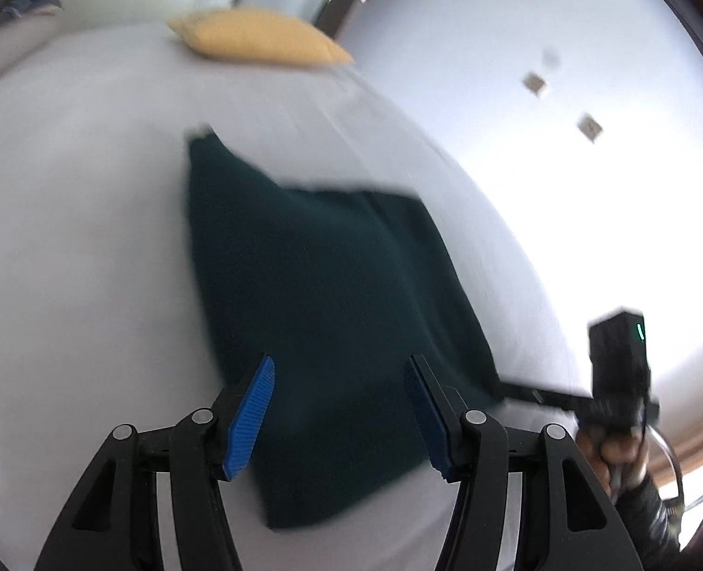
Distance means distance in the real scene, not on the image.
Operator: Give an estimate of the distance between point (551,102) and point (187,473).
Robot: 194.3 cm.
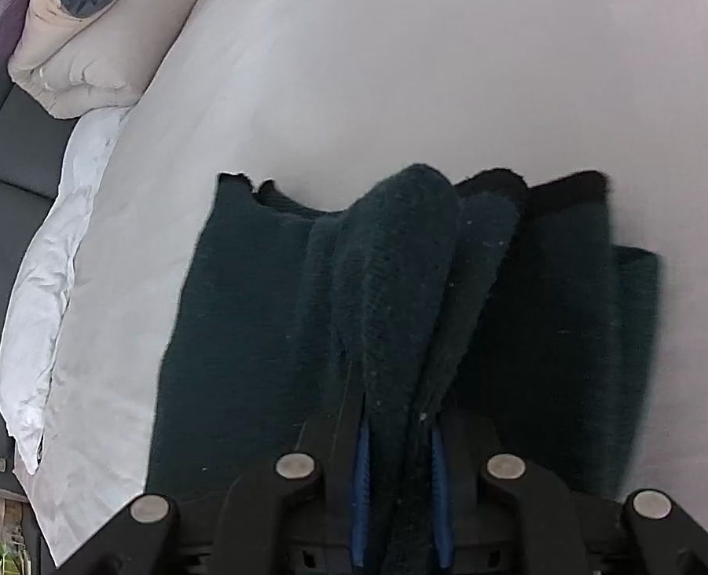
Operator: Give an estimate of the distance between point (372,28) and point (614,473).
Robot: 33.4 cm.
